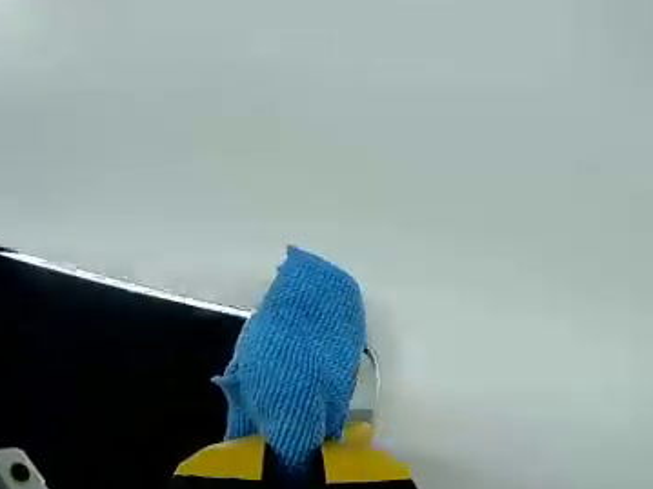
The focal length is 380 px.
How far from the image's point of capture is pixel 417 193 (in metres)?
0.162

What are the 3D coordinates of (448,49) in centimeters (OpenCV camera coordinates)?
(7.4, -11.3, 19.6)

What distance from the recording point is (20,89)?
202 millimetres

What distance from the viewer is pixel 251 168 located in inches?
6.61

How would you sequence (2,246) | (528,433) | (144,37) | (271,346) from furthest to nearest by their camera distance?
(144,37) → (2,246) → (528,433) → (271,346)

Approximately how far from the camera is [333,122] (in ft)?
0.577

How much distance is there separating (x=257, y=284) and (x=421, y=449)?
0.091 metres

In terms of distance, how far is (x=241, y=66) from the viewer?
192 millimetres

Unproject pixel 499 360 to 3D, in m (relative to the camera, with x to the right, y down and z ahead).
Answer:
(0.071, 0.045, 0.138)

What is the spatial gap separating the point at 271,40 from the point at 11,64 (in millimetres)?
235

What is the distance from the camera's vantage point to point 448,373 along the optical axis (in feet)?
0.448

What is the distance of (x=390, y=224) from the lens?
6.20 inches

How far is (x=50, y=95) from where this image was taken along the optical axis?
195 mm

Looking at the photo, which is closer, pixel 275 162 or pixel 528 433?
pixel 528 433

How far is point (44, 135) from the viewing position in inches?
7.19

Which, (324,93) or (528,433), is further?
(324,93)

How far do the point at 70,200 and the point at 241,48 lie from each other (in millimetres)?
128

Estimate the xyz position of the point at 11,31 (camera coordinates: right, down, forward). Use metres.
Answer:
(-0.300, -0.224, 0.239)

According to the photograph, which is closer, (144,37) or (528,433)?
(528,433)

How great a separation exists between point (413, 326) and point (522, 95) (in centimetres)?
14.6

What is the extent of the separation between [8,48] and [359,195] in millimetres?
351

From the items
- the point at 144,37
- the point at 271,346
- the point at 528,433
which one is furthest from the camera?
the point at 144,37

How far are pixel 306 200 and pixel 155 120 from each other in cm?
9.5
